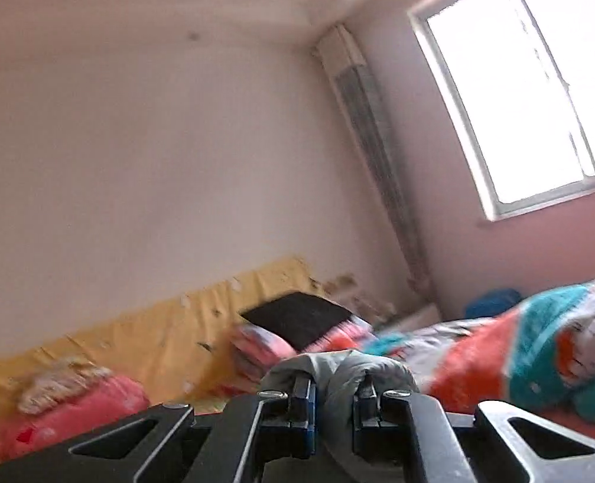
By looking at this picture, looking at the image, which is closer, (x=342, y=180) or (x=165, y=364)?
(x=165, y=364)

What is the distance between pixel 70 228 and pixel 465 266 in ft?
6.692

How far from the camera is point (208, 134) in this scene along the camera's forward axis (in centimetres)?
220.8

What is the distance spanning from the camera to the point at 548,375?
30.16 inches

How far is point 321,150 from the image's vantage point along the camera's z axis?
100.23 inches

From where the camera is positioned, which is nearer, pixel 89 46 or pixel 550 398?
pixel 550 398

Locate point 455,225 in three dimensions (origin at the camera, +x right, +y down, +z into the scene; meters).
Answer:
(0.874, -0.097, 2.334)

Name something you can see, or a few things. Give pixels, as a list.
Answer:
- grey coat (350,372)

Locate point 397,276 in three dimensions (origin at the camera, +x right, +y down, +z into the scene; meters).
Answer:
(0.609, 0.211, 2.619)

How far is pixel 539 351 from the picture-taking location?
80.8 centimetres

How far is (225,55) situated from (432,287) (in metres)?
1.828

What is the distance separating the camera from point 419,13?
2169 mm

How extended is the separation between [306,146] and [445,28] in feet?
3.409

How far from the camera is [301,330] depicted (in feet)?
6.088

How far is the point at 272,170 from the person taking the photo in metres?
2.359

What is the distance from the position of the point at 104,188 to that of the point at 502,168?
6.445 feet

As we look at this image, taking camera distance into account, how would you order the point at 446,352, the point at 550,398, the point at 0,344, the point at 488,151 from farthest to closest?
the point at 488,151, the point at 0,344, the point at 446,352, the point at 550,398

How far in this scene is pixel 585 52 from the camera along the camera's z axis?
5.191 feet
